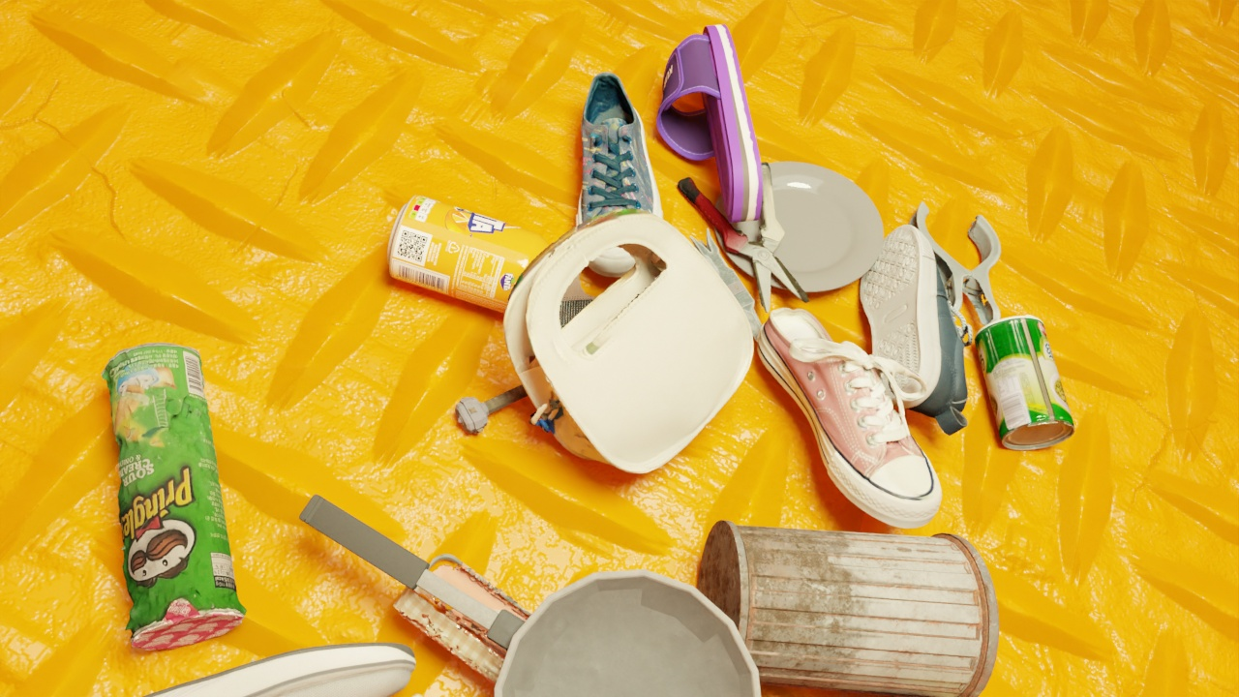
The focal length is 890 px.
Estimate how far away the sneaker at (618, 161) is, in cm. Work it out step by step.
Edge pixels: (620, 79), (608, 276)
Actual size parallel to the image plane ≈ 19.7 cm
Size in the image = √((620 - 608)² + (276 - 79)²) = 197 px
Depth = focal length × actual size / size in the image = 890 × 19.7 / 197 = 89.0 cm
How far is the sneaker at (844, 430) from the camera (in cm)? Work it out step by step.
Edge pixels: (790, 308), (918, 527)
Actual size parallel to the image plane ≈ 22.0 cm
Size in the image = √((918 - 790)² + (527 - 308)²) = 254 px
Depth = focal length × actual size / size in the image = 890 × 22.0 / 254 = 77.1 cm
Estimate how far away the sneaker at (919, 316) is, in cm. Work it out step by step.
Edge pixels: (887, 235), (952, 433)
Actual size parallel to the image plane ≈ 20.6 cm
Size in the image = √((952 - 887)² + (433 - 235)²) = 208 px
Depth = focal length × actual size / size in the image = 890 × 20.6 / 208 = 88.1 cm
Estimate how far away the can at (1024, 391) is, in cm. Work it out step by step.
Edge pixels: (1008, 317), (1041, 448)
Actual size parallel to the image plane ≈ 13.4 cm
Size in the image = √((1041 - 1008)² + (448 - 317)²) = 135 px
Depth = focal length × actual size / size in the image = 890 × 13.4 / 135 = 88.3 cm
